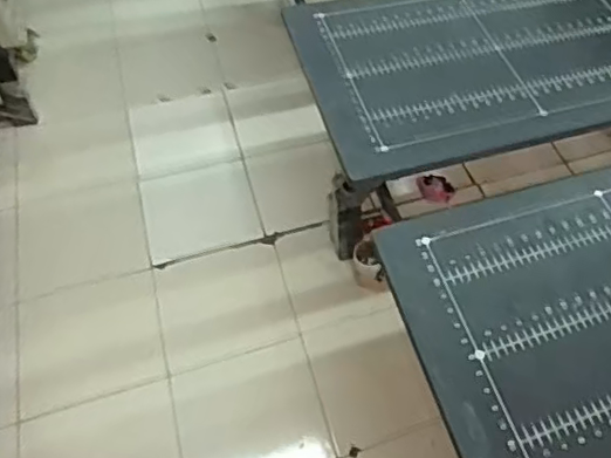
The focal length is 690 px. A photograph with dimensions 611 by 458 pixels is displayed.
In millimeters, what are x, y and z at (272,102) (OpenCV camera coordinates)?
(-100, -423, 2293)

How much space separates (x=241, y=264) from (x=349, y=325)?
0.367 metres

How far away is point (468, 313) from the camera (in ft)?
2.590

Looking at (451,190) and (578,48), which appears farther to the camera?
(451,190)

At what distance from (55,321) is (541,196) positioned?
4.387 ft

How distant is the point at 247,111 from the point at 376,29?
3.909ft

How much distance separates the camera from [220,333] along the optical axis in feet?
6.062

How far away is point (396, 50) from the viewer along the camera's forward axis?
1.093 metres

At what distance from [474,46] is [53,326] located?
4.170 ft

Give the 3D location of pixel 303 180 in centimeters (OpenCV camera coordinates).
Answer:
(0.5, -15.4, 213.8)

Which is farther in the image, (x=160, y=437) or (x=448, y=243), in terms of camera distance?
(x=160, y=437)

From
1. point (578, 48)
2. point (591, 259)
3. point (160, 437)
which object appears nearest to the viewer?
point (591, 259)

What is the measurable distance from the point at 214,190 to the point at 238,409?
2.272ft

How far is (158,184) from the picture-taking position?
218.2cm

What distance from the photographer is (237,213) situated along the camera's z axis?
208.7cm

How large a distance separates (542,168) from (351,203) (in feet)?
2.375

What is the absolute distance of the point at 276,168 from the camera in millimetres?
2183

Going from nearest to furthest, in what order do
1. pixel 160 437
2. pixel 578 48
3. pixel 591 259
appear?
pixel 591 259
pixel 578 48
pixel 160 437

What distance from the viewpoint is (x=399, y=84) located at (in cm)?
104.4

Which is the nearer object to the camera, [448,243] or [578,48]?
[448,243]

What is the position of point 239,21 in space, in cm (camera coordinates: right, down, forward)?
(-23.8, -78.2, 258.8)

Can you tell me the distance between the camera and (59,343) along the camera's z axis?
182.8cm

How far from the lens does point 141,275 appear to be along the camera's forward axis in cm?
195.8
